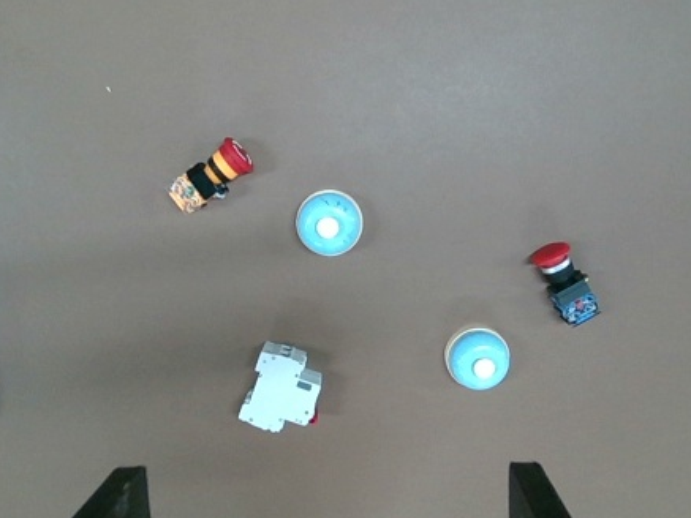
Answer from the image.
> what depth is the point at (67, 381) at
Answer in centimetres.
63.3 centimetres
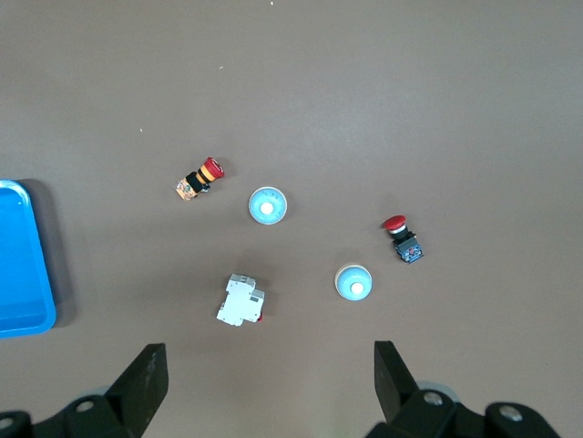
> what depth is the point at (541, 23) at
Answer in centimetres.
56.6 centimetres
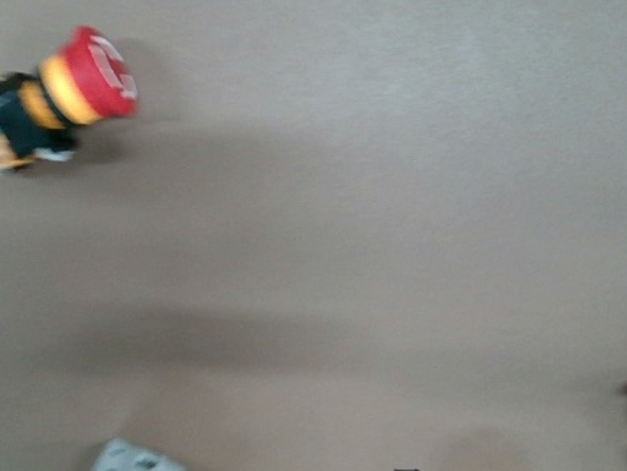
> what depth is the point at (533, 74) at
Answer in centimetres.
26.3 centimetres
